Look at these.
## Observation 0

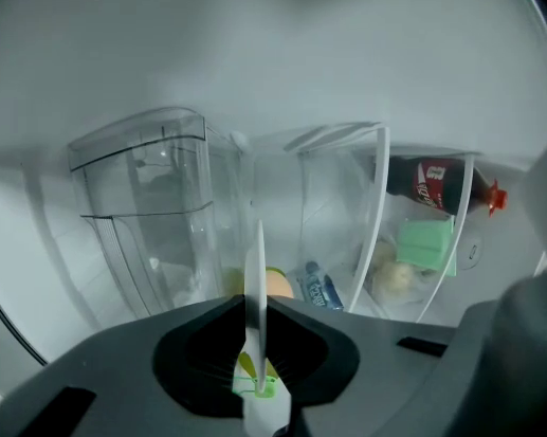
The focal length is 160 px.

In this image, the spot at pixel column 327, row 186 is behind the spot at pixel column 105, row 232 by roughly 0.336 m.
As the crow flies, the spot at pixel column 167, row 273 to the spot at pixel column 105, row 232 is 0.070 m.
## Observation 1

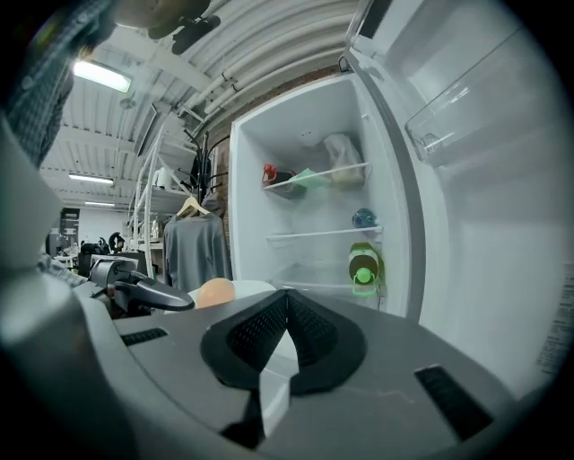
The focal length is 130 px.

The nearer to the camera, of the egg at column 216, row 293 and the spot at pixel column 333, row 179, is the egg at column 216, row 293.
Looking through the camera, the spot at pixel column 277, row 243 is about 0.601 m away.
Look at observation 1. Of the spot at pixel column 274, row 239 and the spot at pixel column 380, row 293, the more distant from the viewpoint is the spot at pixel column 274, row 239.
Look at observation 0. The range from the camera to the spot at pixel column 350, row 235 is 0.489 m.
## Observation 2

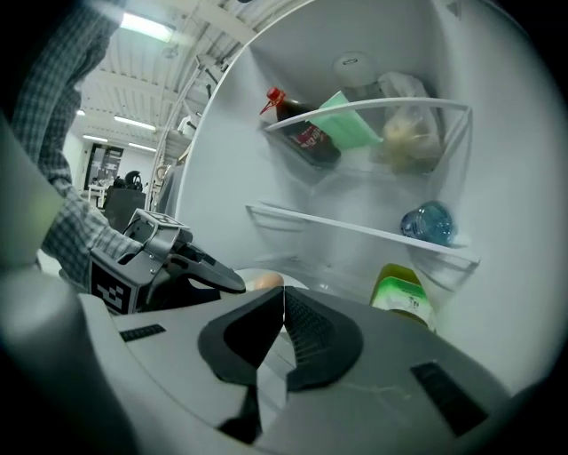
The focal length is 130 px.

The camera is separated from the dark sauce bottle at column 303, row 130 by 0.287 m.
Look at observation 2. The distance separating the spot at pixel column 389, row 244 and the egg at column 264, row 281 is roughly 0.376 m.
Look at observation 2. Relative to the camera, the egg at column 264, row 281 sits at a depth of 0.189 m.
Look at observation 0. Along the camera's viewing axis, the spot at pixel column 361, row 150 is 0.390 m out.
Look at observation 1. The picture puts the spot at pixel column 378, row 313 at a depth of 0.063 m.
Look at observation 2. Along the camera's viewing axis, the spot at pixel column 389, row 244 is 0.344 m out.
